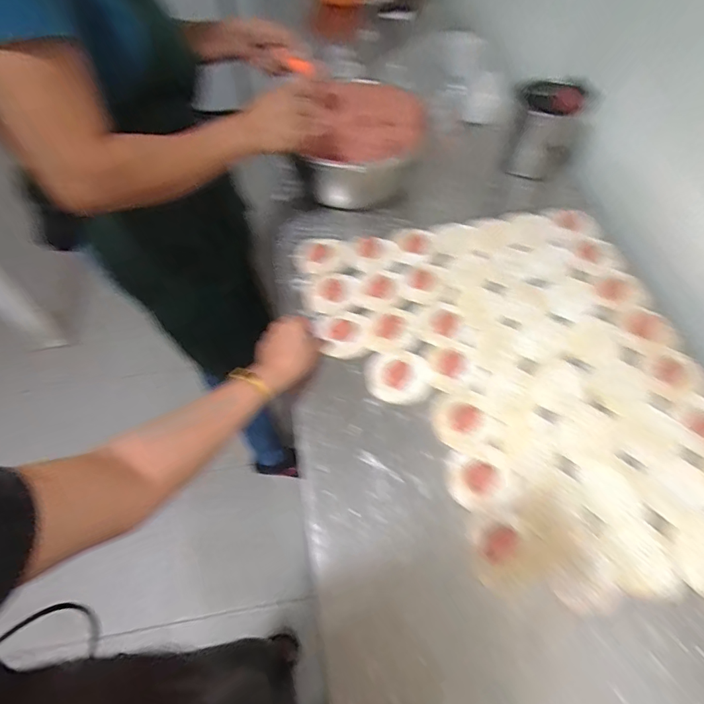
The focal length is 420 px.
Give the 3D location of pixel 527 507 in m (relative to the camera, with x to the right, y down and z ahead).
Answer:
(0.211, 0.186, 0.508)

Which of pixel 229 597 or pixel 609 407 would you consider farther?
pixel 229 597

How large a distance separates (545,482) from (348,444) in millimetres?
250

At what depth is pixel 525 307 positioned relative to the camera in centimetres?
66.7

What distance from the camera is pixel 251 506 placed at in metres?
1.270

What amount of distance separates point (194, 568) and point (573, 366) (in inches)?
42.42

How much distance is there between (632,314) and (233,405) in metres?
0.610

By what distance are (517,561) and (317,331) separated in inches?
15.24

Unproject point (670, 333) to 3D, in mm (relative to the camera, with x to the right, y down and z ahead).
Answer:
(489, -29, 649)

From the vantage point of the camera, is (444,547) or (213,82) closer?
(444,547)

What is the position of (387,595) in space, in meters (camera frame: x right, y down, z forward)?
(0.039, 0.267, 0.464)

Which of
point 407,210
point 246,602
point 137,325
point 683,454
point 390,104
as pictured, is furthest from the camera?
point 137,325

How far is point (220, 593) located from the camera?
3.679 ft

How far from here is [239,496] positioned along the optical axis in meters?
1.279

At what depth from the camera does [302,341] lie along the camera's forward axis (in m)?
0.602

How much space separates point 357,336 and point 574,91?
0.602 meters

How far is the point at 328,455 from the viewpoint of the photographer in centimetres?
54.1

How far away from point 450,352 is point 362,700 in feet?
1.386

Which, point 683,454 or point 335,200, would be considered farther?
point 335,200

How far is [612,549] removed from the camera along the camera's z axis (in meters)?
0.480

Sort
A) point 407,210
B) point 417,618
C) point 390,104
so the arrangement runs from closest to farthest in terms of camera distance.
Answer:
point 417,618 < point 390,104 < point 407,210

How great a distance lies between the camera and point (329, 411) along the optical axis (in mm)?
569

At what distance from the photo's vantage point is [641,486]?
0.521 meters
